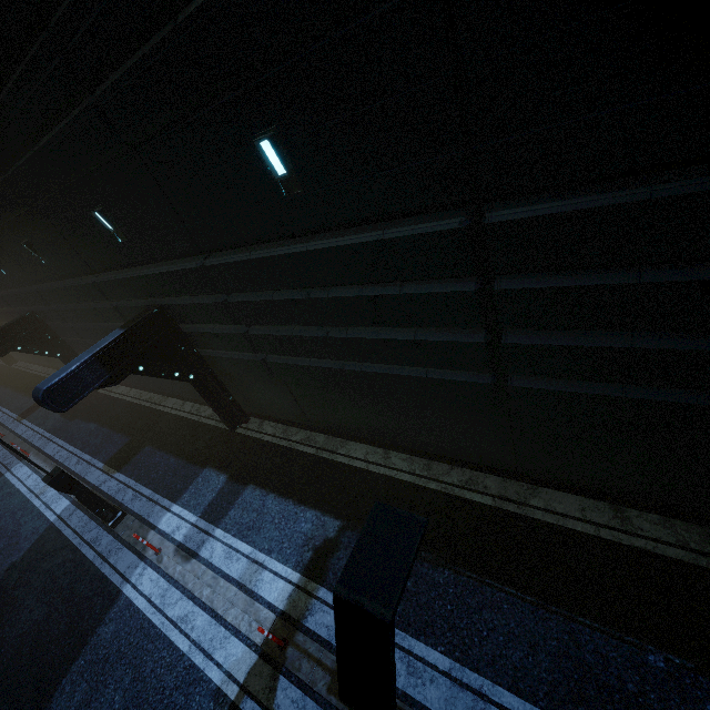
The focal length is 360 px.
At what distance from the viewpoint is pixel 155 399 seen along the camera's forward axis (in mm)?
16328

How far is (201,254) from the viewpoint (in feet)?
27.3

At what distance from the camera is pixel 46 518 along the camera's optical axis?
40.8ft

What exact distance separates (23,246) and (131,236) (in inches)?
269

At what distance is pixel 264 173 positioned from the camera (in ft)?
18.6

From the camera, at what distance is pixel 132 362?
962cm

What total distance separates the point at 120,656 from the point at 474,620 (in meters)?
7.68

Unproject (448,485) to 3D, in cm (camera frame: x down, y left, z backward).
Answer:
(301, -217, -821)

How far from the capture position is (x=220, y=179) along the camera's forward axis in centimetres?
620

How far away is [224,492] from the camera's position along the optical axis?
34.3 feet

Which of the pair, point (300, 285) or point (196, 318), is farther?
point (196, 318)

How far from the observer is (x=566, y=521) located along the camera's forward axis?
6.82 metres

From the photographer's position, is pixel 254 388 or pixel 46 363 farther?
pixel 46 363

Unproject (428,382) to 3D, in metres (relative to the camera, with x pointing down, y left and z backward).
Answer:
(0.52, -1.42, -6.85)

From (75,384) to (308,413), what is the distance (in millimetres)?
5835

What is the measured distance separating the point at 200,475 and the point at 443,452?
777 cm

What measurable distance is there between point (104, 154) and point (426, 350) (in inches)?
286

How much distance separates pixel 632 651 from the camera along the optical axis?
17.2 feet

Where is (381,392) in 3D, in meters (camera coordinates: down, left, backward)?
(0.82, -0.58, -7.83)

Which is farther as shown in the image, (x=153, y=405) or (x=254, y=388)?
(x=153, y=405)

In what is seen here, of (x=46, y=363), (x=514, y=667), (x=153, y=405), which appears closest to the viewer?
(x=514, y=667)

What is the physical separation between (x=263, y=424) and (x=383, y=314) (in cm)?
772

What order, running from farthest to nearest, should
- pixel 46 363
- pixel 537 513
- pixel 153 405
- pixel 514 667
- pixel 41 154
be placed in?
pixel 46 363
pixel 153 405
pixel 41 154
pixel 537 513
pixel 514 667
